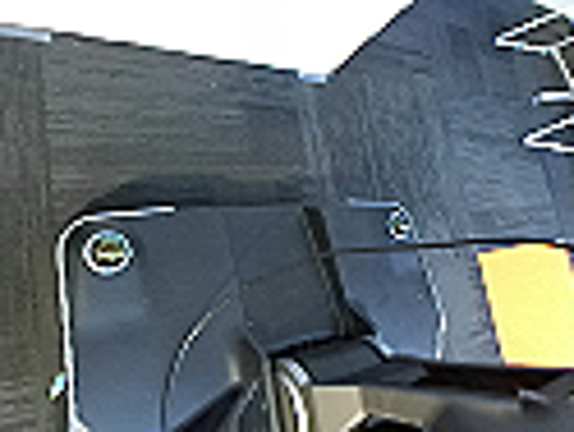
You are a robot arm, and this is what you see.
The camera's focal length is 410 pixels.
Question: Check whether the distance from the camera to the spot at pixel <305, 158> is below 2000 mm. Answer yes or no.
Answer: yes

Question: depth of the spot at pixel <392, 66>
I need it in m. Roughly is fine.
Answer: 1.41 m

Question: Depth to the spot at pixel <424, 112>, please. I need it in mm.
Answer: 1438 mm

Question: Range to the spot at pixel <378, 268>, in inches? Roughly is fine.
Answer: 31 in

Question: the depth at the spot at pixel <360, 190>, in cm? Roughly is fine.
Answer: 119 cm

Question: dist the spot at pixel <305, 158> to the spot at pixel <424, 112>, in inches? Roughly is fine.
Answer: 23 in

